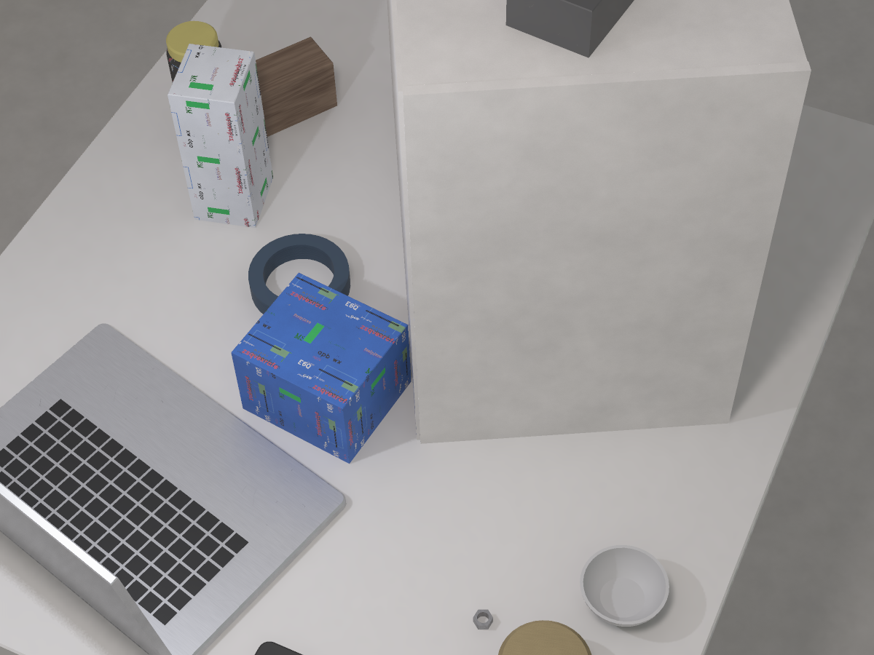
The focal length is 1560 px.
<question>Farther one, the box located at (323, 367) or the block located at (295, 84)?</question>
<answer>block</answer>
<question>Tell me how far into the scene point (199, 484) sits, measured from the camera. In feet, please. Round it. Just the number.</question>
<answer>5</answer>
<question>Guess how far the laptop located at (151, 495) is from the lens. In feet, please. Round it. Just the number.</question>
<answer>5</answer>
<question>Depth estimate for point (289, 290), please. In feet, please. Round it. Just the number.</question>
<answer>5</answer>
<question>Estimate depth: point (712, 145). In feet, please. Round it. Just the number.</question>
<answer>4</answer>
